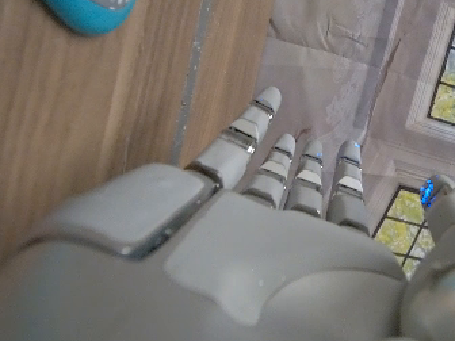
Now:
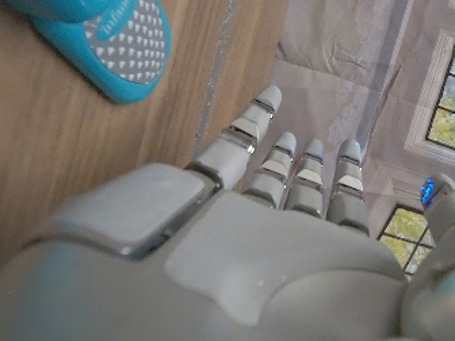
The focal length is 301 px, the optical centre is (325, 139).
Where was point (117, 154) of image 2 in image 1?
[79, 103]
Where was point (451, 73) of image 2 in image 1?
[453, 46]
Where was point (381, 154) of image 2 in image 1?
[381, 134]
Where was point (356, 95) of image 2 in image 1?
[355, 72]
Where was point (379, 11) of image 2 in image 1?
out of view
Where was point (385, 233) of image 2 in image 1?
[387, 216]
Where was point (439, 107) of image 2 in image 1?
[441, 83]
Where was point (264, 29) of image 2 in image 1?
out of view
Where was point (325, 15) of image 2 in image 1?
out of view
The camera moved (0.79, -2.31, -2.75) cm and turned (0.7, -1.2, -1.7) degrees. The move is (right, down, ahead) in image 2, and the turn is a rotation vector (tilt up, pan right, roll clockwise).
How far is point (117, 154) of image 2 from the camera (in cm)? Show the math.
Same point in image 1: (79, 103)
Lens distortion: small
Corrected for the turn = (79, 103) rotated by (-0.7, 1.2, 1.7) degrees = (91, 100)
Parallax in y = 100 − 154 = -54 px
Pixels from centre = 100 − 139 = -39 px
Depth = (focal length × move down − pixels from centre × move ahead) / parallax = (301 × (-2.31) − (-39) × (-2.75)) / (-54) = (-695.31 − 107.25) / (-54) = -802.56 / (-54) = 14.9 cm
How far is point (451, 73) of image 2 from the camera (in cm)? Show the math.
Same point in image 1: (453, 46)
Lens distortion: small, but non-square pixels can throw off triangulation
Depth ≈ 52.2 cm
